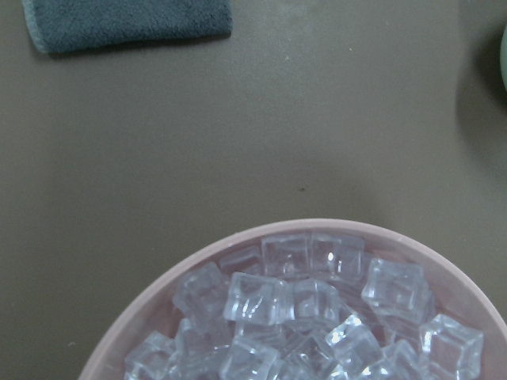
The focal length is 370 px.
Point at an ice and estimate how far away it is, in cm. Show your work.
Position in the image: (451, 346)
Endpoints: (421, 347), (482, 347)
Size in the image = 482 - 421 = 61 px
Physical size: about 2.8 cm
Depth = focal length * physical size / size in the image = 370 * 2.8 / 61 = 17.0 cm
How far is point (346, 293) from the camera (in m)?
0.183
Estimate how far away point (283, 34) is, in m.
0.252
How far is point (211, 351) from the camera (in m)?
0.171
